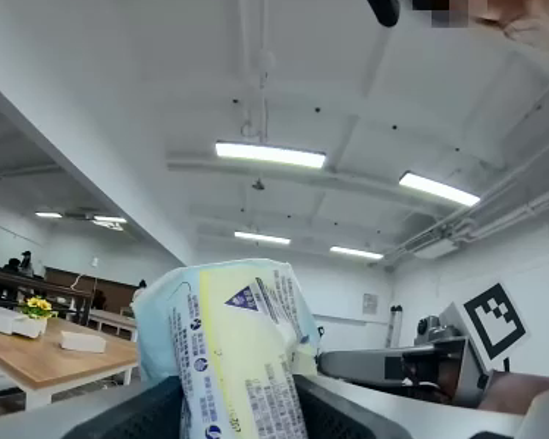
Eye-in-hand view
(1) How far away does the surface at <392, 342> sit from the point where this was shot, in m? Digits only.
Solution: 5.21
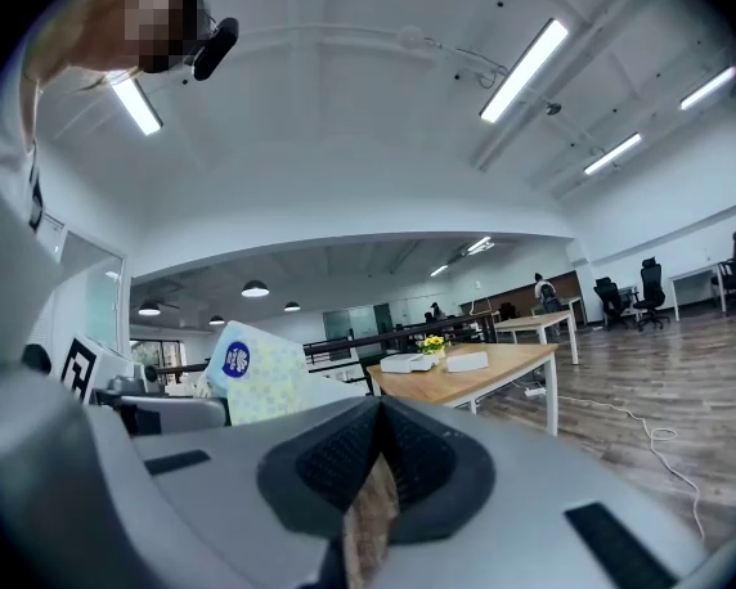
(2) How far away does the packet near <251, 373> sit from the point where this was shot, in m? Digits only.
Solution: 0.13
